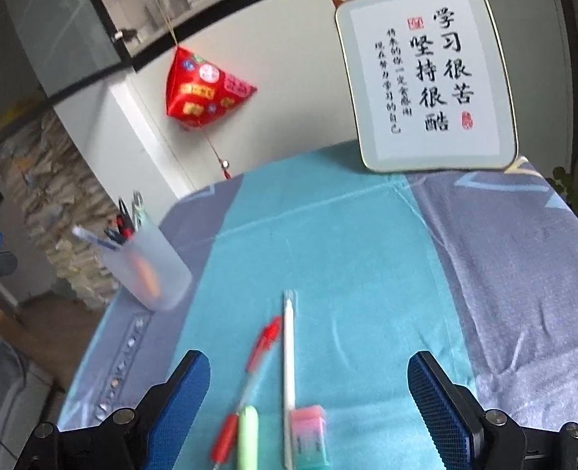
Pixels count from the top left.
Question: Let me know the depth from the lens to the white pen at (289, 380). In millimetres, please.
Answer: Its depth is about 195 millimetres.

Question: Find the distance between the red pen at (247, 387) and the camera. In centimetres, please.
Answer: About 20.8 centimetres from the camera.

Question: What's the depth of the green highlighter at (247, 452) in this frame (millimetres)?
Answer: About 155 millimetres.

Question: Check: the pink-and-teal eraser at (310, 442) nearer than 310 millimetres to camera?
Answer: Yes

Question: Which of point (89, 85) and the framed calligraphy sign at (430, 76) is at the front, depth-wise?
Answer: Going with the framed calligraphy sign at (430, 76).

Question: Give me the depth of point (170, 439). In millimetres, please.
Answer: Looks like 69 millimetres.

